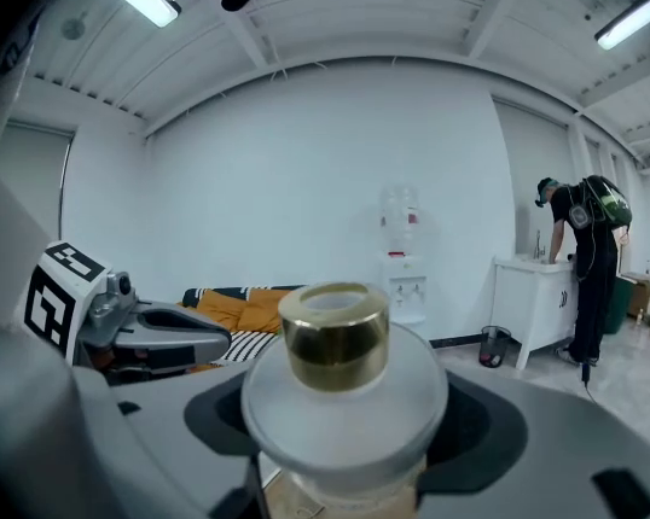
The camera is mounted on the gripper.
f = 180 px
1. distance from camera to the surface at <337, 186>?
147.9 centimetres
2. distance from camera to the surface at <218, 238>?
176.4 centimetres
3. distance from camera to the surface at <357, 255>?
149.5 centimetres
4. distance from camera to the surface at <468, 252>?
129.0 centimetres
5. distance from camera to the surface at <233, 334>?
129.4 centimetres
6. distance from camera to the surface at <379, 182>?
140.5 centimetres
